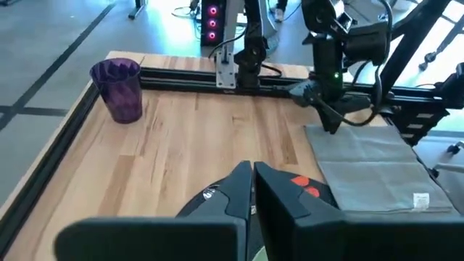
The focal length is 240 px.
Measure the purple cup for me, longest side. (Unit: meters) Leave out the unit.

0.124

If I'm looking through this camera, how far away is the purple cup? (Unit: meters) Leave out the unit.

0.466

How far is the purple cup at [114, 73] to the grey napkin at [380, 183]? (Unit: meters) Leave out the unit.

0.576

